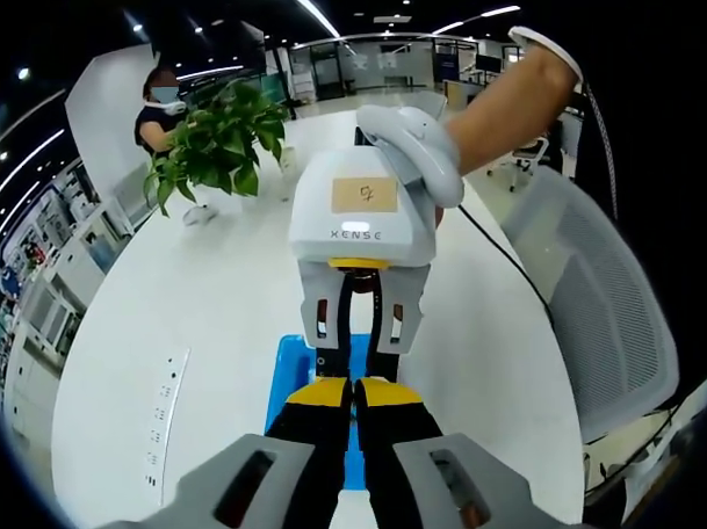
Prompt: closest to cam between the spot at pixel (327, 331) and the spot at pixel (520, 411)? Reply in plain English.
Response: It's the spot at pixel (327, 331).

Prompt: closest to cam between the spot at pixel (373, 348) and the spot at pixel (423, 96)? Reply in plain English.
Response: It's the spot at pixel (373, 348).

Prompt: closest to cam between the spot at pixel (322, 309) and the spot at pixel (244, 243)? Reply in plain English.
Response: It's the spot at pixel (322, 309).

Prompt: From the camera, how far is the spot at pixel (159, 390) (inches)? No need to be exact. Reply in plain English.
Response: Roughly 11 in.

Prompt: Give the 3D distance separating the spot at pixel (244, 243) and the spot at pixel (159, 390). Answer in inches. No need to be exact. Reply in plain English.
Response: Just about 14 in.

